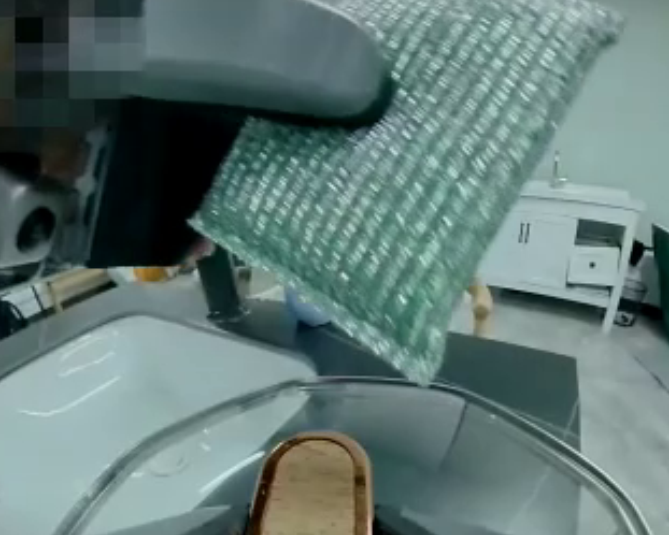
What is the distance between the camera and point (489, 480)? 15.3 cm
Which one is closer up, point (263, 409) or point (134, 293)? point (263, 409)
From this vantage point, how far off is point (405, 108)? 10.8 cm
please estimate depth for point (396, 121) 10.7 cm
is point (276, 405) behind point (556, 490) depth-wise yes
